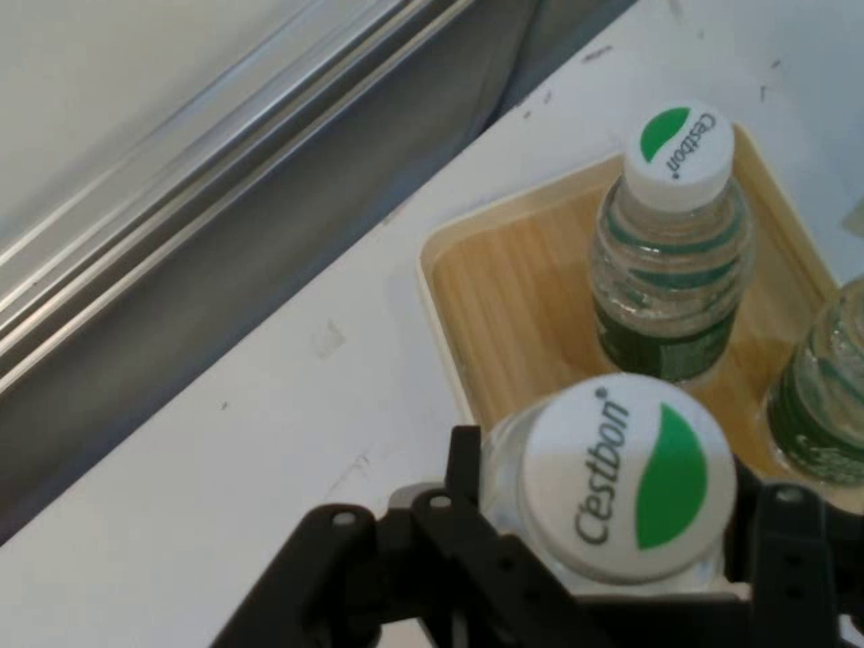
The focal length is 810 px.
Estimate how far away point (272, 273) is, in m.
0.709
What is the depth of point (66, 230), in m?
0.548
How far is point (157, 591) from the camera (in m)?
0.443
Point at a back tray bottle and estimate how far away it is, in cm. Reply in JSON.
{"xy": [672, 258], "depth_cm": 27.5}
